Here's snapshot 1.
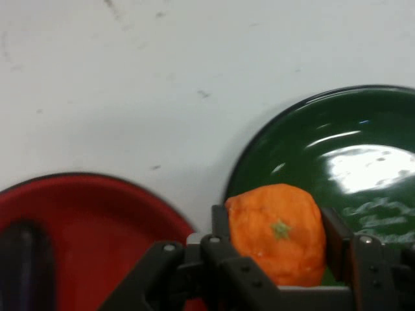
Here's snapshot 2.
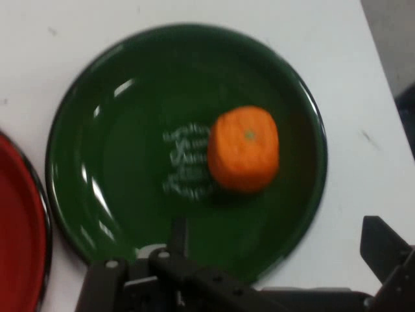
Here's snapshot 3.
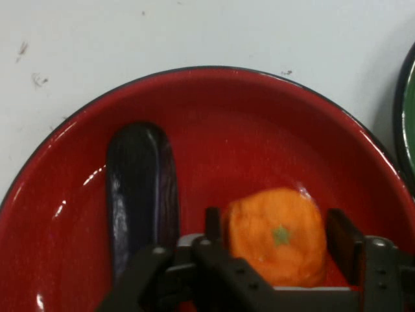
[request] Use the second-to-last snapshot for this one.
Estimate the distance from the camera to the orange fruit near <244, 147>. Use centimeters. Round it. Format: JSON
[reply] {"value_cm": 30}
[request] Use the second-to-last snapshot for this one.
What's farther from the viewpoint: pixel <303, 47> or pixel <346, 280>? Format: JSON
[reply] {"value": "pixel <303, 47>"}
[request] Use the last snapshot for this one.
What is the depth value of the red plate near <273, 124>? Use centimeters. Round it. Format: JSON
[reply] {"value_cm": 25}
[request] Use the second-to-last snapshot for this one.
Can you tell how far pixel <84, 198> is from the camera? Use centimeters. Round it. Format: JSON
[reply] {"value_cm": 32}
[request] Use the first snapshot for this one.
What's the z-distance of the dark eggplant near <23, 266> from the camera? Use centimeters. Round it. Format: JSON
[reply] {"value_cm": 27}
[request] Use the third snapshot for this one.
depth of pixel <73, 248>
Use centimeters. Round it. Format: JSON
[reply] {"value_cm": 25}
